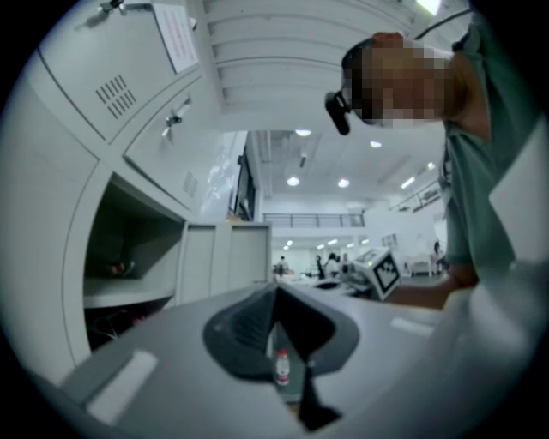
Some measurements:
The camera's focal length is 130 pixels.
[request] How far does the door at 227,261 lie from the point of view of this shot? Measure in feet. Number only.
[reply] 1.0
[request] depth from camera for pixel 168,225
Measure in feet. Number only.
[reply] 1.2
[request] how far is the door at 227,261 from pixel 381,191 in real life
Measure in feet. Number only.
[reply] 27.4
